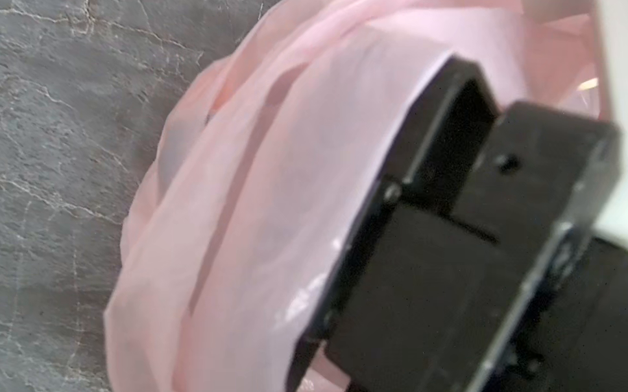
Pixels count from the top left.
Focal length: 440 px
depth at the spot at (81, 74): 14.9 cm
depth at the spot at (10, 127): 13.3 cm
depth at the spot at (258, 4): 20.1 cm
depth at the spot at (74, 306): 13.5 cm
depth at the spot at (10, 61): 13.7 cm
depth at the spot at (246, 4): 19.7 cm
